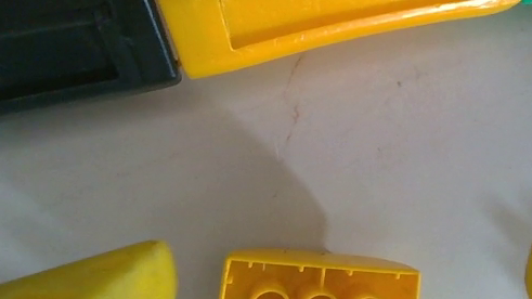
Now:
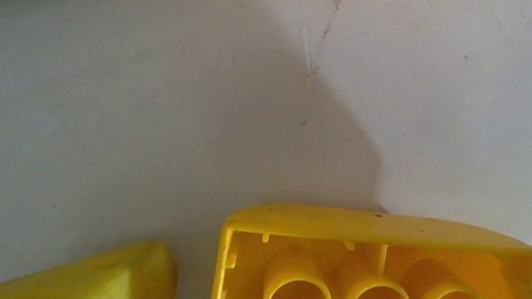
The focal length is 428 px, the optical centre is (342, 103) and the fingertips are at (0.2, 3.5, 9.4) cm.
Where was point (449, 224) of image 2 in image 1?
[369, 258]
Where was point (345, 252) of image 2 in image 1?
[299, 276]
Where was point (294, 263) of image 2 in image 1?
[268, 281]
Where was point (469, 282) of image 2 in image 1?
[377, 292]
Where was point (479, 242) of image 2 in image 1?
[382, 266]
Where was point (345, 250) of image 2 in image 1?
[298, 272]
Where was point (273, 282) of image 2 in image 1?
[255, 293]
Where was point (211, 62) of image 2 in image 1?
[215, 158]
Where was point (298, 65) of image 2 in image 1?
[270, 158]
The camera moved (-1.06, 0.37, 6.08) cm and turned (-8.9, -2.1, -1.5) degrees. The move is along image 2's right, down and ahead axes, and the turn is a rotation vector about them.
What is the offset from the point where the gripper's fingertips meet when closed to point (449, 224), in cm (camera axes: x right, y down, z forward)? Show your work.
In image 1: (369, 258)
Lens distortion: small
Corrected for the turn = (369, 258) rotated by (8.9, 2.1, 1.5) degrees = (380, 187)
Parallax in x = 380 − 449 = -69 px
Pixels from centre = 380 − 342 = 38 px
Depth = (focal length × move right − pixels from centre × move ahead) / parallax = (428 × (-1.06) − 38 × 6.08) / (-69) = (-453.68 − 231.04) / (-69) = -684.72 / (-69) = 9.9 cm
Right of the camera = (x − centre x) × depth / focal length = (449 − 342) × 9.9 / 428 = 2.5 cm
Down from the camera = (y − centre y) × depth / focal length = (224 − 103) × 9.9 / 428 = 2.8 cm
From the fingertips = (right, down, depth) − fingertips = (2.5, 2.8, 9.9) − (0.2, 3.5, 9.4) = (2.3, -0.7, 0.5) cm
Would the fingertips close on that exact spot? maybe
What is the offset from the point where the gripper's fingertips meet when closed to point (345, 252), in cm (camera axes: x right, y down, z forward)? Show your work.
In image 1: (299, 276)
Lens distortion: small
Corrected for the turn = (299, 276) rotated by (8.9, 2.1, 1.5) degrees = (313, 201)
Parallax in y = 201 − 252 = -51 px
Pixels from centre = 201 − 103 = 98 px
Depth = (focal length × move down − pixels from centre × move ahead) / parallax = (428 × 0.37 − 98 × 6.08) / (-51) = (158.36 − 595.84) / (-51) = -437.48 / (-51) = 8.6 cm
Right of the camera = (x − centre x) × depth / focal length = (345 − 342) × 8.6 / 428 = 0.1 cm
Down from the camera = (y − centre y) × depth / focal length = (252 − 103) × 8.6 / 428 = 3.0 cm
From the fingertips = (right, down, depth) − fingertips = (0.1, 3.0, 8.6) − (0.2, 3.5, 9.4) = (-0.1, -0.5, -0.8) cm
Would the fingertips close on that exact spot? yes
